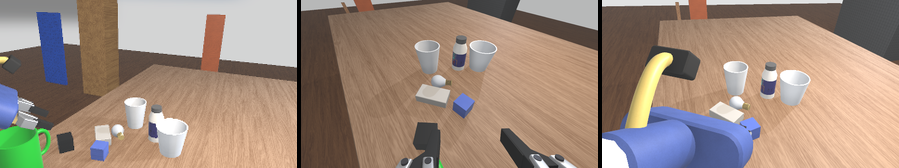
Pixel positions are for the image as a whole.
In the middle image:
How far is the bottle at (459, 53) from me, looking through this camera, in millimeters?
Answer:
329 mm from the camera.
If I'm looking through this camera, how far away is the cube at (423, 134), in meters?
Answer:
Maybe 0.193 m.
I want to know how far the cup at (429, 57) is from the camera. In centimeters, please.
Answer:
30.4 cm or so.
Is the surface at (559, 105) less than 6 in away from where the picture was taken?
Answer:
no
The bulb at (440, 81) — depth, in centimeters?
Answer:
Looks like 29.3 cm.
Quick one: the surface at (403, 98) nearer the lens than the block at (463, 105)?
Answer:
no
